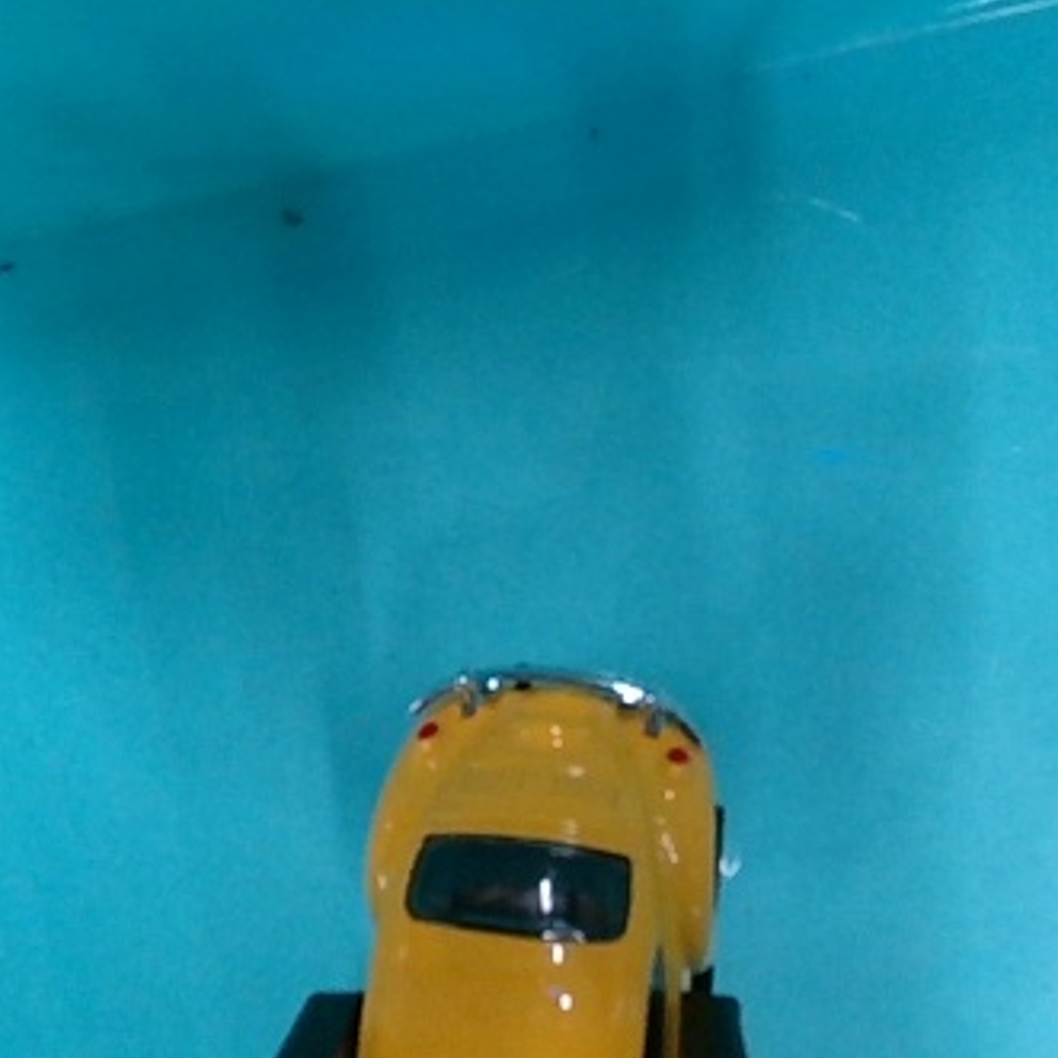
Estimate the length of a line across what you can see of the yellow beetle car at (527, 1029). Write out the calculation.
True size ≈ 3.7 cm
Edge pixels: (361, 1019), (680, 1040)
Apparent size = √((680 − 361)² + (1040 − 1019)²) = 320 px
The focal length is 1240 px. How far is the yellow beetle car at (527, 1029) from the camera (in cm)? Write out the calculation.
Distance = focal length × true size / apparent size = 1240 × 3.7 / 320 = 14.3 cm
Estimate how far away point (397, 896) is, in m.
0.144
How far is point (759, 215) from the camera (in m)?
0.167
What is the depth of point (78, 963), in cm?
21.2
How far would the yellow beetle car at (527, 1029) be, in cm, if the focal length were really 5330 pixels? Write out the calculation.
Distance = focal length × true size / apparent size = 5330 × 3.7 / 320 = 61.6 cm
